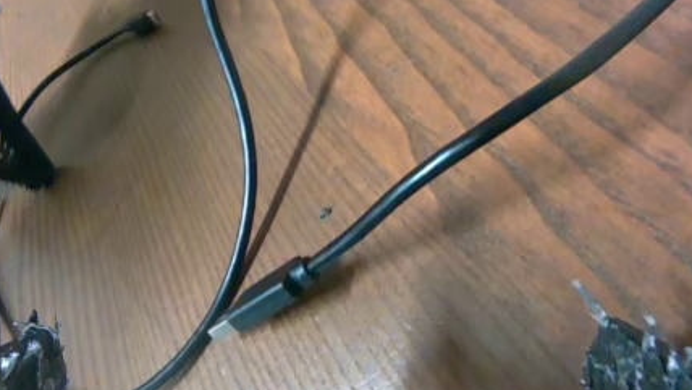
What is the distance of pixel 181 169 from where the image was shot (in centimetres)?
22.9

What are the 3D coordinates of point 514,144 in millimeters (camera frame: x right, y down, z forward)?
(46, -14, 148)

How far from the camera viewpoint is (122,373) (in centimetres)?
19.6

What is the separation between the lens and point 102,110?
295 mm

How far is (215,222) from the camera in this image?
0.661 ft

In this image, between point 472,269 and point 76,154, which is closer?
point 472,269

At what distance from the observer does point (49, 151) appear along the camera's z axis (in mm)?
314

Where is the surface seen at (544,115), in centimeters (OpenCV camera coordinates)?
(5.4, -2.2, 14.6)

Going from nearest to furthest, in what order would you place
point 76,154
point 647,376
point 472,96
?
point 647,376 < point 472,96 < point 76,154

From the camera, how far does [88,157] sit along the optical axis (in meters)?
0.282

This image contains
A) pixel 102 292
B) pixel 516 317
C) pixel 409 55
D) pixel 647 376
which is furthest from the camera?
pixel 102 292

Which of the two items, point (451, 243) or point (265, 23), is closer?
point (451, 243)

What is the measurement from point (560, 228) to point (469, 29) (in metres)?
0.075

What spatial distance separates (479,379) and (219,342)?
0.292 feet

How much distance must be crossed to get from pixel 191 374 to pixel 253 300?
4.3 cm

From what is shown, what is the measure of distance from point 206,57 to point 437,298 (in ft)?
0.579

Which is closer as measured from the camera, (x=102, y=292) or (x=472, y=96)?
(x=472, y=96)

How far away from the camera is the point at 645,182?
126mm

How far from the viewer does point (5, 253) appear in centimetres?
29.1

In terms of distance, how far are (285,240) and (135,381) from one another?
79 millimetres

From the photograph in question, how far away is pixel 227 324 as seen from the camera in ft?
0.545

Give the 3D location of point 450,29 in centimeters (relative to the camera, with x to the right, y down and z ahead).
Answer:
(3.5, -5.6, 17.8)

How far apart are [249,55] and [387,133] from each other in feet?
0.311
